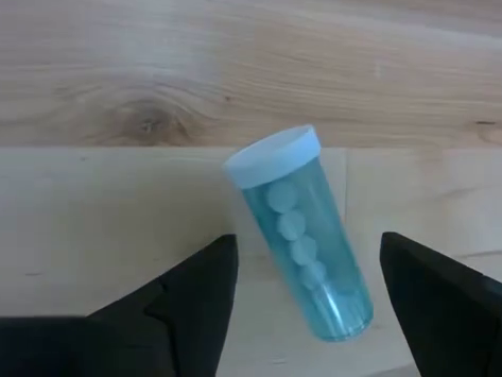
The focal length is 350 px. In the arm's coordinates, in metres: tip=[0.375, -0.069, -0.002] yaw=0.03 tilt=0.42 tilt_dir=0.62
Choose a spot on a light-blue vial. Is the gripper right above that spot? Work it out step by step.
Light-blue vial: pixel (275, 170)
Going straight down, the gripper lands at: (307, 249)
Error right in the picture: about -0.013 m
Error up in the picture: about 0.025 m
Picture right, in the arm's axes = (cos(yaw), sin(yaw)) = (cos(0.03), sin(0.03)) = (1.000, 0.030)
Picture up, in the arm's axes = (-sin(yaw), cos(yaw)) = (-0.030, 1.000)
Move = error right * picture right + error up * picture up = -0.013 * (1.000, 0.030) + 0.025 * (-0.030, 1.000) = (-0.014, 0.025) m
New position = tip + move = (0.375, -0.069) + (-0.014, 0.025) = (0.361, -0.044) m
Length of the move = sqrt((-0.014)^2 + 0.025^2) = 0.029 m
Lined up (within 0.02 m)? 0.029 >= 0.02, so no
